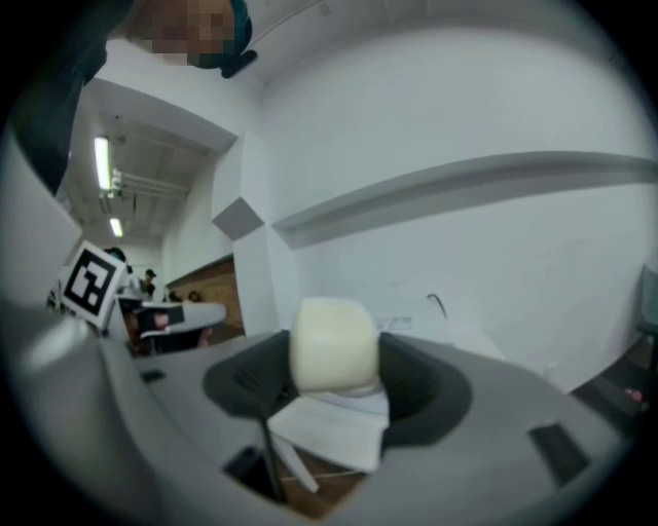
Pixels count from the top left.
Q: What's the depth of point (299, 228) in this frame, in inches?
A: I'd estimate 37.6 inches.
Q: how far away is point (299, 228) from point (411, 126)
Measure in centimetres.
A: Somewhere around 79.8 centimetres.
